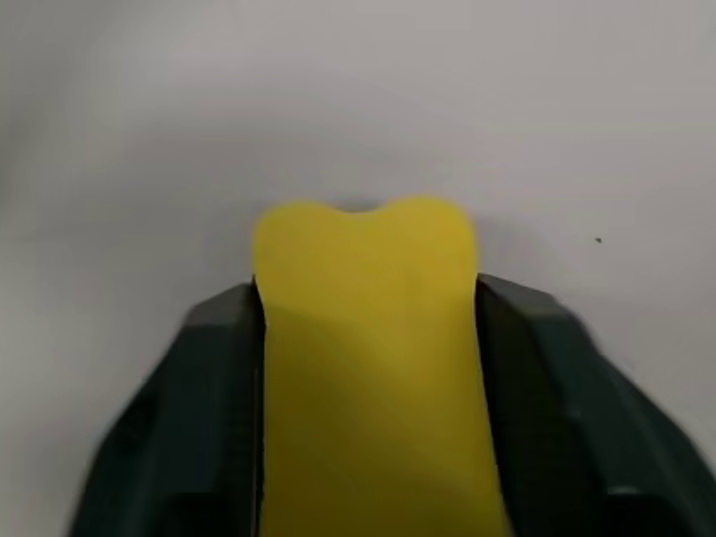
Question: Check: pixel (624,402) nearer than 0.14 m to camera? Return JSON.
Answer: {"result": true}

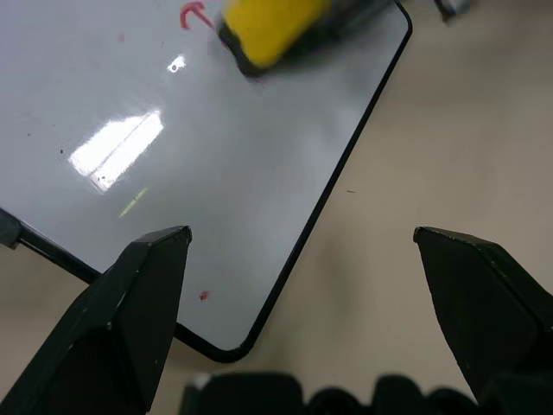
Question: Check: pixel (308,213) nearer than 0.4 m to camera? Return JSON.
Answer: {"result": true}

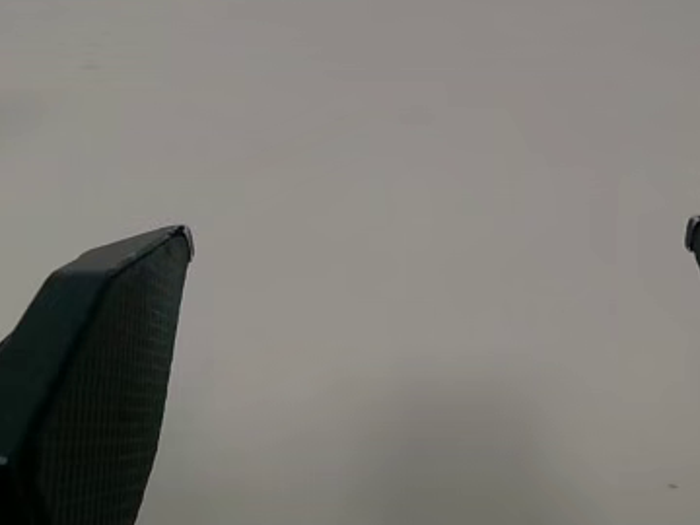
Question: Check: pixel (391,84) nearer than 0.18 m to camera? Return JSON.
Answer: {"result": false}

